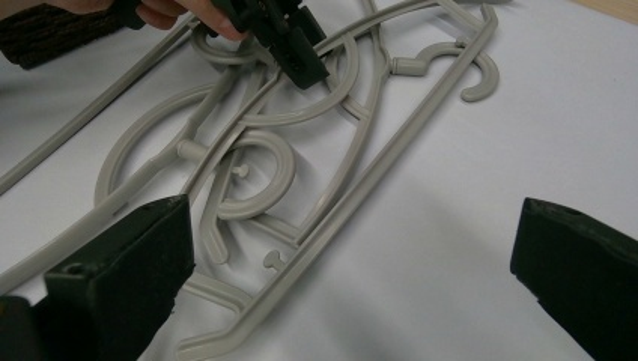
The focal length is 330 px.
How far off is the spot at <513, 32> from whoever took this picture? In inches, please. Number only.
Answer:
11.2
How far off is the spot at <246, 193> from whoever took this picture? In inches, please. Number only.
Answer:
8.3
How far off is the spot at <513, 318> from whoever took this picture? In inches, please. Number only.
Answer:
6.5
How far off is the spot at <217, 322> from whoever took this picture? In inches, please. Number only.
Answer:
6.7
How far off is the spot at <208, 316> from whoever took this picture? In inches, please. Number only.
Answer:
6.8
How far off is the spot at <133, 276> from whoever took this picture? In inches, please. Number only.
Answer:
2.6
